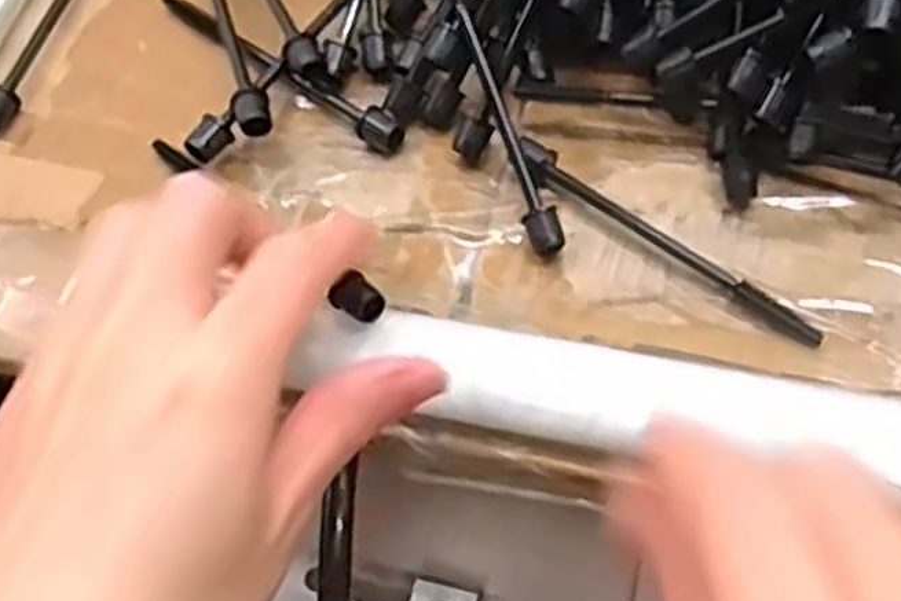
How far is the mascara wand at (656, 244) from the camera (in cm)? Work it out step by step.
Edges: (523, 153), (818, 347)
True span: about 9.7 cm
Span in the image = sqrt((818 - 523)^2 + (347 - 153)^2) = 353 px
Focal length: about 1010 px
Depth = focal length * true span / span in the image = 1010 * 9.7 / 353 = 27.8 cm
